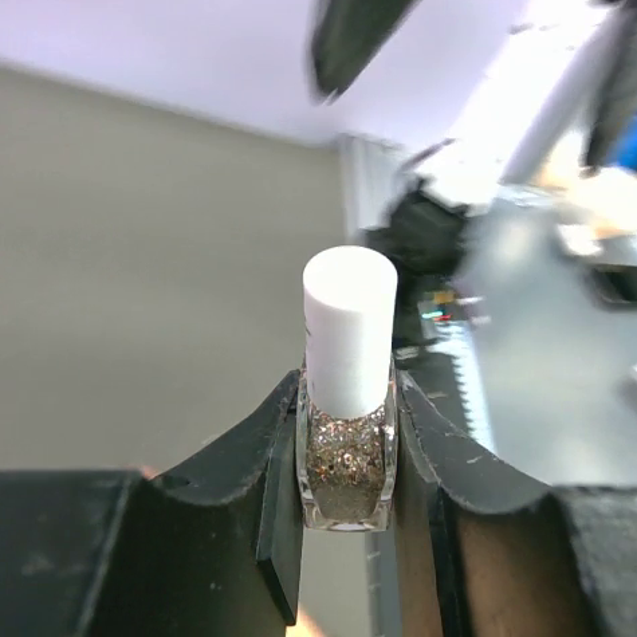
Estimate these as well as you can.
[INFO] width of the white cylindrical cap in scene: 15 millimetres
